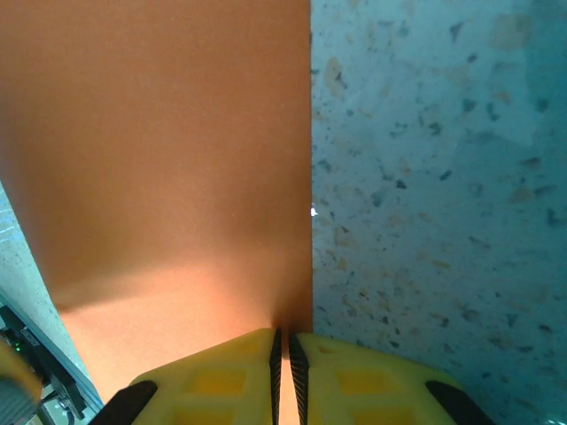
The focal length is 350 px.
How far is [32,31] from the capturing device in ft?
0.264

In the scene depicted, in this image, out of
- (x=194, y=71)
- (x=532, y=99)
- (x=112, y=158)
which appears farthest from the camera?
(x=112, y=158)

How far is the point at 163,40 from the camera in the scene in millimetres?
67

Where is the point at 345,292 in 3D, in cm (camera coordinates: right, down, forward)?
(1.3, 1.6, 7.4)

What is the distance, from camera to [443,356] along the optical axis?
65 mm

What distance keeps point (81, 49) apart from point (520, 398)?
111 mm

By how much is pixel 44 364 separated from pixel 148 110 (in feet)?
1.472

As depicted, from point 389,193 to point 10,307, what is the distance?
57.7 cm

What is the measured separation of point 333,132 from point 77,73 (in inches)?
2.48

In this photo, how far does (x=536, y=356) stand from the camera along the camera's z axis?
0.054m

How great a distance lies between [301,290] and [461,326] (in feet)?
0.111

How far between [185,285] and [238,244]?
0.090 ft

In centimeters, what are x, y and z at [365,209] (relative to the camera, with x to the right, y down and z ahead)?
(1.5, -0.1, 6.3)

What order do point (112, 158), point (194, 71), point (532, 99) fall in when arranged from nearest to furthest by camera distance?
point (532, 99) → point (194, 71) → point (112, 158)

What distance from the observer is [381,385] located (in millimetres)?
68

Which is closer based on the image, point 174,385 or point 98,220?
point 174,385

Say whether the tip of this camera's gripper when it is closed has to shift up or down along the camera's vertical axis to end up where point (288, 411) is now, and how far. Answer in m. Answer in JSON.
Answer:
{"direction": "down", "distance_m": 0.024}

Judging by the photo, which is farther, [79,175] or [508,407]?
[79,175]

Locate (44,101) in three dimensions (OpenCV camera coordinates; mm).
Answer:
(-62, -30, 89)

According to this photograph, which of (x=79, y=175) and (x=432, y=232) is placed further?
(x=79, y=175)

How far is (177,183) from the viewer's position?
8.3 centimetres

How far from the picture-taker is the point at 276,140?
0.066 m

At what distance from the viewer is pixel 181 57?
0.067 metres

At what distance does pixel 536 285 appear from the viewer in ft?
0.164

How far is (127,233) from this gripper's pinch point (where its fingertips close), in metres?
0.057

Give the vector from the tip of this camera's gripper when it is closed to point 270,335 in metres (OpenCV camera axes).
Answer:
(-0.005, -0.006, -0.011)

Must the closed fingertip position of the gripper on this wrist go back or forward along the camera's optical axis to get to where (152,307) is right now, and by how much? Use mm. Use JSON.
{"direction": "forward", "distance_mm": 19}
